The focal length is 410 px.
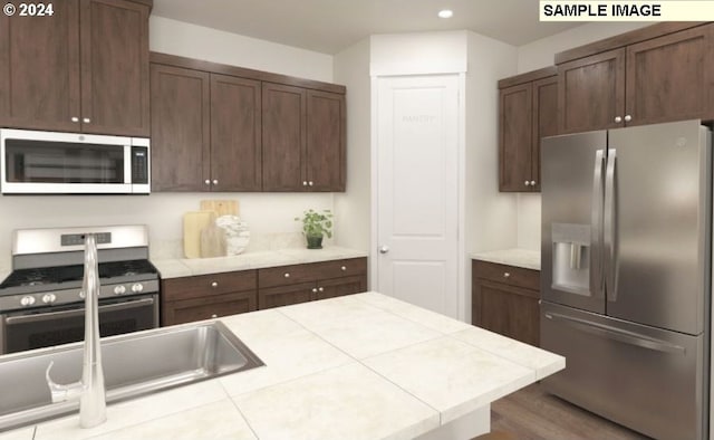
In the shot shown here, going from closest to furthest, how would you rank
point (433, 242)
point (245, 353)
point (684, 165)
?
point (245, 353) → point (684, 165) → point (433, 242)

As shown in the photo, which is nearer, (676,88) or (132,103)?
(676,88)

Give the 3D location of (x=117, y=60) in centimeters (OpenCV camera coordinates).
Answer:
(-154, -102, 262)

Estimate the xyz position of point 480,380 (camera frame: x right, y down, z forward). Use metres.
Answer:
(0.32, 0.41, 1.04)

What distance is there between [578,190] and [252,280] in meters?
2.21

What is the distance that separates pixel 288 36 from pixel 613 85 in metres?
2.46

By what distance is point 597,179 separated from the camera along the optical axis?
92.4 inches

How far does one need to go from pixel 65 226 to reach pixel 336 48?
2.59m

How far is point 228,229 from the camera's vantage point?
3.22 meters

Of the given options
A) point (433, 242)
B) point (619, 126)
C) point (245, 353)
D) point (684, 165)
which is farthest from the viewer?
point (433, 242)

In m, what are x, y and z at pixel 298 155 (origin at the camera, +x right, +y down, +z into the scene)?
(-0.49, -0.54, 3.44)

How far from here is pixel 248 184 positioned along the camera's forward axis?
3205 millimetres

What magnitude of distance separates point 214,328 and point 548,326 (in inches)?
86.9

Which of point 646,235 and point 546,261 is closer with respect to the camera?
point 646,235

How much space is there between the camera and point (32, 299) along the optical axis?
213 cm

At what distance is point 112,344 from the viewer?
1.30 metres

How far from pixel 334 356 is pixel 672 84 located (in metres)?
2.40

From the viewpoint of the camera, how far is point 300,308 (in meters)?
1.70

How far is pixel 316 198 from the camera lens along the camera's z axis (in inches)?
153

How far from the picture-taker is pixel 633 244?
2.23 metres

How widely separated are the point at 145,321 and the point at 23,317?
58 centimetres

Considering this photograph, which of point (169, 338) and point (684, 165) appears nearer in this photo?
point (169, 338)

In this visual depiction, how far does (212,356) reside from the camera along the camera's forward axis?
4.69ft
